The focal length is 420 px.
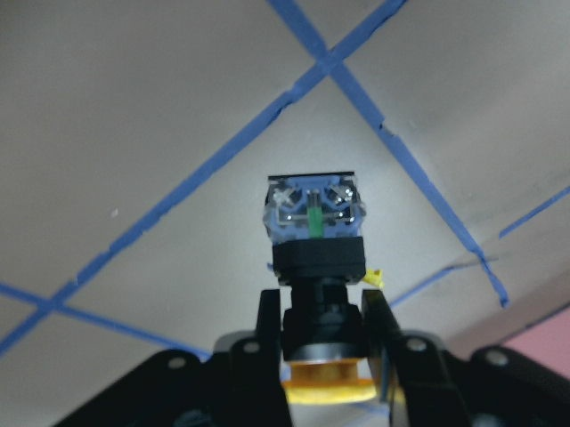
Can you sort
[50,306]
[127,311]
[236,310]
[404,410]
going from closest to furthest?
[404,410] → [50,306] → [127,311] → [236,310]

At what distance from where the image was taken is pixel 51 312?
28.2cm

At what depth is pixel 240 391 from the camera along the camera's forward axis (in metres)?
0.086

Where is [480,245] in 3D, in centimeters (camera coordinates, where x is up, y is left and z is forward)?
(-2.9, -16.7, 36.9)

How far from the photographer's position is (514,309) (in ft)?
1.568

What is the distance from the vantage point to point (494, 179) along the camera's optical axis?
31.5cm

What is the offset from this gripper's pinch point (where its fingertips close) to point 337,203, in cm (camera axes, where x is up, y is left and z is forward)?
(4.2, -0.5, -1.2)

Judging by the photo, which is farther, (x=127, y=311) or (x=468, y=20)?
(x=127, y=311)

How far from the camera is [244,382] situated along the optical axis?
9.3cm

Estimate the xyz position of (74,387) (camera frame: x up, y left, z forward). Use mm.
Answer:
(-147, 183, 347)

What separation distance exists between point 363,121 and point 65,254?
0.649 feet

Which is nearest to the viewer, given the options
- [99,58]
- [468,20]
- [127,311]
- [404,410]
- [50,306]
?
[404,410]

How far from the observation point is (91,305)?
0.288m

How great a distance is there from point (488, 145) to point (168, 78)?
0.708 feet

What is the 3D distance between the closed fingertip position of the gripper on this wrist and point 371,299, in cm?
2.4

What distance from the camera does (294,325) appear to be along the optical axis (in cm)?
13.5

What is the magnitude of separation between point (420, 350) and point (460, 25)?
0.618 feet

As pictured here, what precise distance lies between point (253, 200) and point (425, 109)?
0.394 feet

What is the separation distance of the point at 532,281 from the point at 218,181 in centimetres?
36.9

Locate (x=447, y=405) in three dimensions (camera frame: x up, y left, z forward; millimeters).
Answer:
(-38, -30, 81)

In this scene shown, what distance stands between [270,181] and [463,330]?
1.355 ft

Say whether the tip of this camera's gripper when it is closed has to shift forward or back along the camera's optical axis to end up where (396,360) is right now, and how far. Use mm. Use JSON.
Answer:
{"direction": "back", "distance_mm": 53}

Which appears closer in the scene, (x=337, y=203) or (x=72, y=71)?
(x=337, y=203)

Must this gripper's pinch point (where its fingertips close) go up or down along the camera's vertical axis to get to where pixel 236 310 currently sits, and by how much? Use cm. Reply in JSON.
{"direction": "down", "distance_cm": 4.1}

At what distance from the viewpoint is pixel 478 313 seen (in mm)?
461

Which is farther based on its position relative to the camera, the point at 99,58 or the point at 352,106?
the point at 352,106

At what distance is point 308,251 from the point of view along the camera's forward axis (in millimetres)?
140
